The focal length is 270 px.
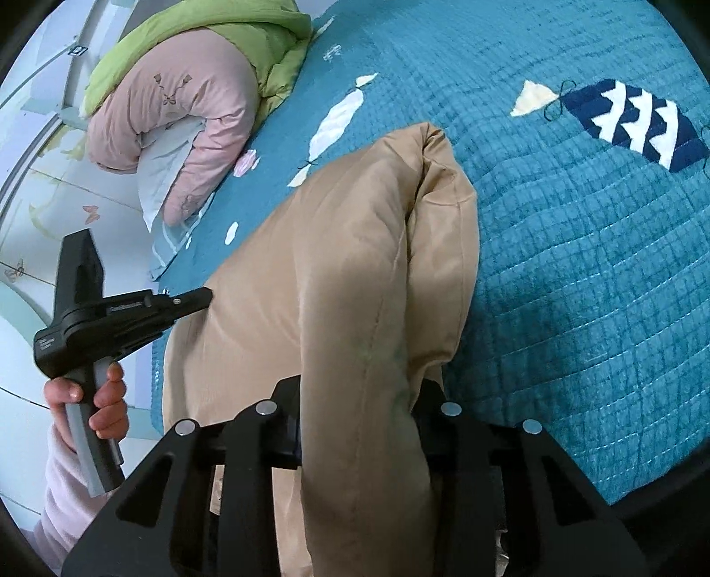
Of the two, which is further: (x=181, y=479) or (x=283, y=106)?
(x=283, y=106)

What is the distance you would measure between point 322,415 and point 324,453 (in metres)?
0.011

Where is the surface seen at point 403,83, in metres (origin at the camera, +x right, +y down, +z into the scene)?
(0.041, -0.174, 0.181)

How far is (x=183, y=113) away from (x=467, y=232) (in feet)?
1.783

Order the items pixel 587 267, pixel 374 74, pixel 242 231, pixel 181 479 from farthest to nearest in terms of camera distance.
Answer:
pixel 242 231 → pixel 374 74 → pixel 587 267 → pixel 181 479

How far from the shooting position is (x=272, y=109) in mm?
417

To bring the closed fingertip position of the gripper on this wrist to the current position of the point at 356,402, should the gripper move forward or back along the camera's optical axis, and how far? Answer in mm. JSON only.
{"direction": "back", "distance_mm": 57}

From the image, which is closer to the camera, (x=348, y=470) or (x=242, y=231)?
(x=348, y=470)

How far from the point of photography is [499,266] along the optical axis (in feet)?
0.370

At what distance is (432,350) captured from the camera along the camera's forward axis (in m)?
0.099

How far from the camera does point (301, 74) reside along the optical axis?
0.400m

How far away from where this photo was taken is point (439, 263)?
0.105 meters

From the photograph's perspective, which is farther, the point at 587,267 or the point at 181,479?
the point at 587,267

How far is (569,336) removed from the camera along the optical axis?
86 mm

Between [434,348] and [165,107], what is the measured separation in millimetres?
575

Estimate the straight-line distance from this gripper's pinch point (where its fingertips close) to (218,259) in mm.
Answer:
336

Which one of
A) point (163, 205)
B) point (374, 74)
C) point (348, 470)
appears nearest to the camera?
point (348, 470)

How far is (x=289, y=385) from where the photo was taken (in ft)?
0.282

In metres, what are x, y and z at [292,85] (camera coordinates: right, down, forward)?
(-0.113, -0.372, 0.390)

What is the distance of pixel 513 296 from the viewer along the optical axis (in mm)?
106

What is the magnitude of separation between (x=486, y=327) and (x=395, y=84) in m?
0.211

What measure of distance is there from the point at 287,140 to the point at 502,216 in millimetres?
308

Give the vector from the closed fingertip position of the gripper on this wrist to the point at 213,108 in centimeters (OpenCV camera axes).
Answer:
(-24.0, -34.2, 21.6)

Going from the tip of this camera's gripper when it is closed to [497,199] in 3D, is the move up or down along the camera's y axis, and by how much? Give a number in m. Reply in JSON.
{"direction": "up", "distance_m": 0.081}

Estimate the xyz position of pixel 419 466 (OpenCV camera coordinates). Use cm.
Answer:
(1.8, 4.9, 6.3)

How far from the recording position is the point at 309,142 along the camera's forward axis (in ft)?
0.880

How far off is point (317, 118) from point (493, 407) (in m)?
0.327
